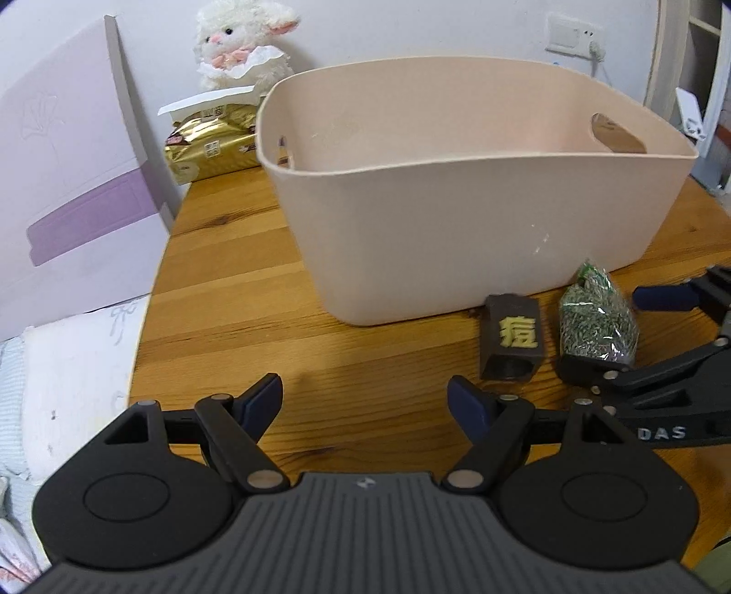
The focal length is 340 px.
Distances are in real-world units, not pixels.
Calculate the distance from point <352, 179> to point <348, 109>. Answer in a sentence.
Measured in 3D, the distance from point <352, 179> to point <348, 109> is 0.198 m.
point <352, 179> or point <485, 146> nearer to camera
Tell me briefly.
Depth-wise, of point <352, 179> and point <485, 146>, the nearer is point <352, 179>.
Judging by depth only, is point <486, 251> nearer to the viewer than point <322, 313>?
Yep
